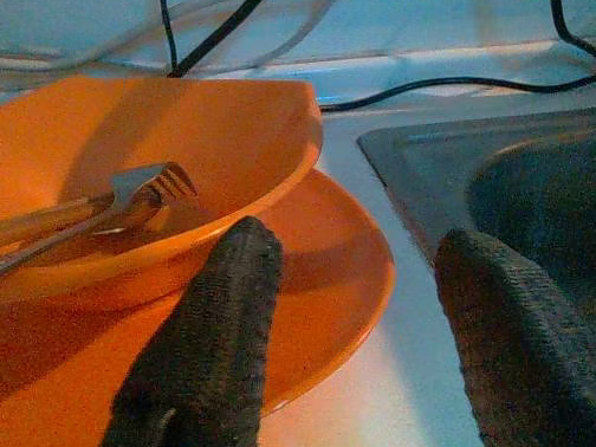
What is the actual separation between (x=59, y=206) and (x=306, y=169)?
9.8 centimetres

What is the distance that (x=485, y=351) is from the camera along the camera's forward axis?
76 mm

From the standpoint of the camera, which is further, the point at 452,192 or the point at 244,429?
the point at 452,192

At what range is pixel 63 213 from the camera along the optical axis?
7.32 inches

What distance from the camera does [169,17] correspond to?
12.62 inches

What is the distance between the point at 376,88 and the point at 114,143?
22.0cm

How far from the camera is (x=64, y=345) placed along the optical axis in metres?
0.186

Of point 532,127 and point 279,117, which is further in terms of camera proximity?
point 532,127

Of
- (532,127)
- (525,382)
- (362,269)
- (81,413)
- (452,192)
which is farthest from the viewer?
(532,127)

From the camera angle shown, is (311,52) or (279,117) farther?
(311,52)

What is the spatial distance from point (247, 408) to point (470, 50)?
0.398m

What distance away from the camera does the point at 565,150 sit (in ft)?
1.098

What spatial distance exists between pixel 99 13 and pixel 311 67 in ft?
0.514

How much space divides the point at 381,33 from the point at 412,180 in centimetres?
15.7

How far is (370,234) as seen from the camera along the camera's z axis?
21.5 centimetres

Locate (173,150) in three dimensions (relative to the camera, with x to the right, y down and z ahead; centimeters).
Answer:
(-6.7, -3.9, 25.8)

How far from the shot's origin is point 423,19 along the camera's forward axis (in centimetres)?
37.7

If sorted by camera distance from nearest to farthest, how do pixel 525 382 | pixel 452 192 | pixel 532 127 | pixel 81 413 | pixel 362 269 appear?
pixel 525 382 < pixel 81 413 < pixel 362 269 < pixel 452 192 < pixel 532 127

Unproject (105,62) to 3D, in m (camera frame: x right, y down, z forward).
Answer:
(-0.136, -0.114, 0.338)

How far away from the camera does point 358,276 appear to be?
7.76 inches

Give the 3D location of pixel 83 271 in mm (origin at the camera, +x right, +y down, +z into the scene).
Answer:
(-56, 13, 127)

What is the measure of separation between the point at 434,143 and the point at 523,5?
0.547ft

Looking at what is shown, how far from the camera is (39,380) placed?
17.3cm
